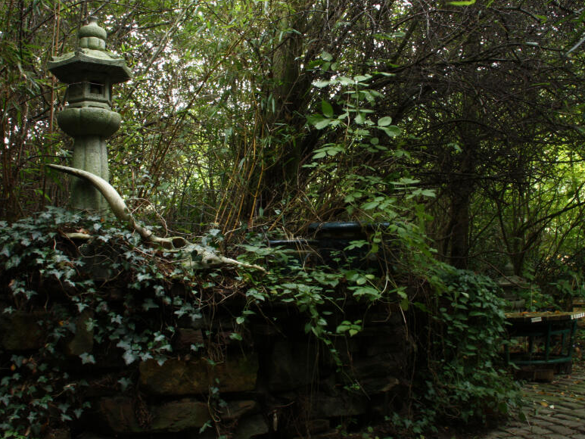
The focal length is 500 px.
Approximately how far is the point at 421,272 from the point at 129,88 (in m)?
3.33

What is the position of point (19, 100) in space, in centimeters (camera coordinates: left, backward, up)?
(203, -367, 89)

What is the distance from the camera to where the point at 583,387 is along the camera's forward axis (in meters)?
4.90

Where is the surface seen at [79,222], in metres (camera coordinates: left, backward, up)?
(1.26, -2.96, -0.01)

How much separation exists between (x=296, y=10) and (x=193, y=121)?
3.99 ft

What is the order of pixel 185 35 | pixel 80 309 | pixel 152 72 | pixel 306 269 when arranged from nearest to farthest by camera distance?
pixel 80 309 < pixel 306 269 < pixel 185 35 < pixel 152 72

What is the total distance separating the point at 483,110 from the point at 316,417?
2873mm

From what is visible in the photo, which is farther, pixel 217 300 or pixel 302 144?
pixel 302 144

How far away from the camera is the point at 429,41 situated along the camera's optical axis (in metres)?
3.55

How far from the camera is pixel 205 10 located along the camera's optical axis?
12.4 ft

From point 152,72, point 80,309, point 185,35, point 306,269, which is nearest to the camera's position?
point 80,309

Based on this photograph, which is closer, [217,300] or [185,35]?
[217,300]

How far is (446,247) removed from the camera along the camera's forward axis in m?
6.26

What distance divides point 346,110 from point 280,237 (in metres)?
0.99

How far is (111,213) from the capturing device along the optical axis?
3260 mm

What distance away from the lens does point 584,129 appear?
15.1ft

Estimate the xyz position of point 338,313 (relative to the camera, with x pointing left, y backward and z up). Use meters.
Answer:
(-0.30, -3.27, -0.61)

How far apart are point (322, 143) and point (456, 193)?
4.92ft

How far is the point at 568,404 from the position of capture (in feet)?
13.9

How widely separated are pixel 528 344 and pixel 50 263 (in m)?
4.68

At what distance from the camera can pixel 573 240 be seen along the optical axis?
769cm

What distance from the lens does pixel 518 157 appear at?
4511 mm

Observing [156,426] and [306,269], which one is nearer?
[156,426]
